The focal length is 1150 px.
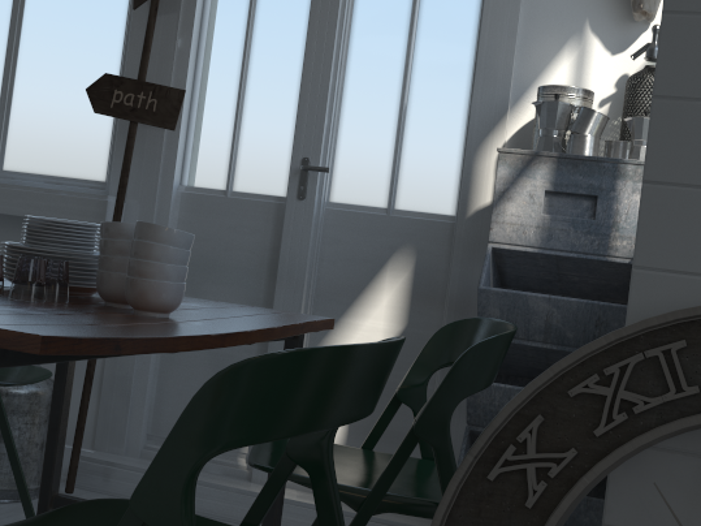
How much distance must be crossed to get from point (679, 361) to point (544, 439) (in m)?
0.26

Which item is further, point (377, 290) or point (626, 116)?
point (377, 290)

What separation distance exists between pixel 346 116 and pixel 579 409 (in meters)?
2.93

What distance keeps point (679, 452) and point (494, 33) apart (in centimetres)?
277

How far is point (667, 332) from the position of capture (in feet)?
6.32

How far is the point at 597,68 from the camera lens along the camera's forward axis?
14.3 feet

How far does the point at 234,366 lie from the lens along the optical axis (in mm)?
1610

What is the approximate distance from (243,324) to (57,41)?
2.89m

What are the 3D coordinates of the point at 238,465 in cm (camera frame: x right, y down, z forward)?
(-46, 84, 481)

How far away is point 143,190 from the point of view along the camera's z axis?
4.93 metres

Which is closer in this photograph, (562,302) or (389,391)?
(562,302)

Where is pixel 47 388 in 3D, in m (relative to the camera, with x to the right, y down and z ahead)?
(-1.19, 0.49, 4.51)

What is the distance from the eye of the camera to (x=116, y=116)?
4.75m

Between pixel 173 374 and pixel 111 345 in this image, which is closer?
pixel 111 345

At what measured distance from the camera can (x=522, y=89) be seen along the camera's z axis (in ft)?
14.6

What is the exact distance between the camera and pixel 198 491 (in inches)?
183

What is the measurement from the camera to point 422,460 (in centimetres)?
327

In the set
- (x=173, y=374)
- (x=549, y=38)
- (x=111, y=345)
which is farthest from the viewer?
(x=173, y=374)

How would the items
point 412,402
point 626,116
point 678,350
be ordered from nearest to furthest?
point 678,350
point 412,402
point 626,116

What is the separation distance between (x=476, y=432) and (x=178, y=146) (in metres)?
1.90

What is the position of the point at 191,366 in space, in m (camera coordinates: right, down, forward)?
(-0.67, 0.44, 4.90)

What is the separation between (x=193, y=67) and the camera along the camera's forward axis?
16.2 feet

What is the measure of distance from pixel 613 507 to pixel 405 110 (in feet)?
9.33
